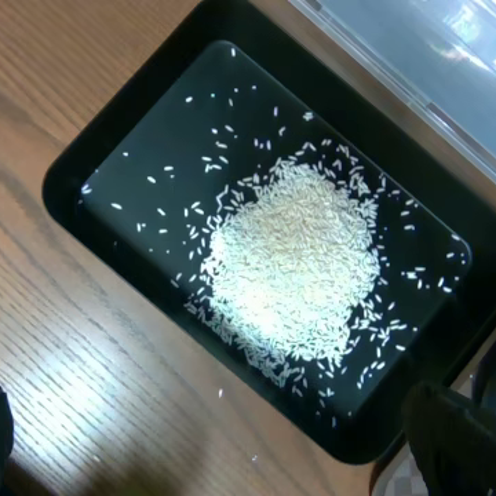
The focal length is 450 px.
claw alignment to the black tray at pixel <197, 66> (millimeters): left 6, up 49
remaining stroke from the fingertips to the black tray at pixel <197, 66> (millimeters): 274
